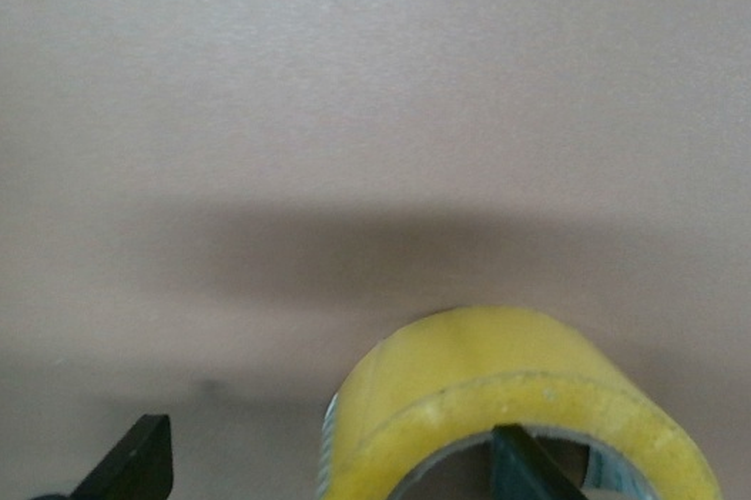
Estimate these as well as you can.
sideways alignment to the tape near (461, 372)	3.2cm right.
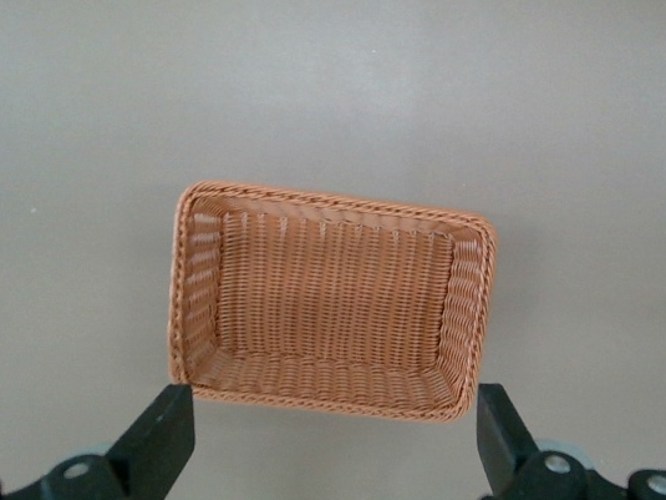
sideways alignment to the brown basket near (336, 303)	2.7cm left.
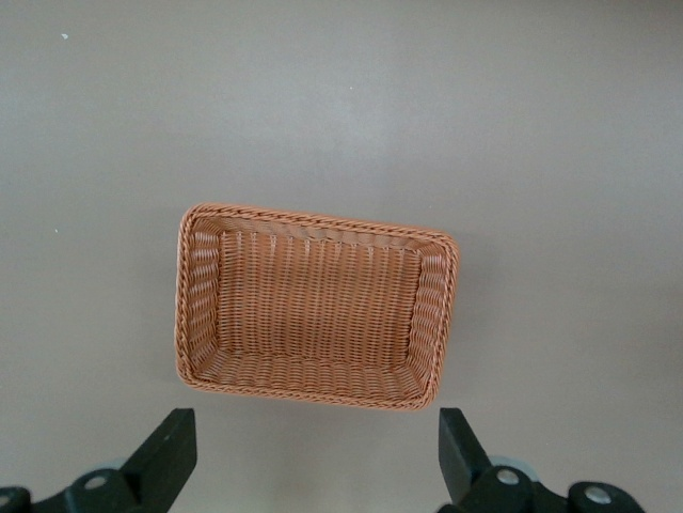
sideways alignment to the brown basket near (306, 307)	4.3cm left.
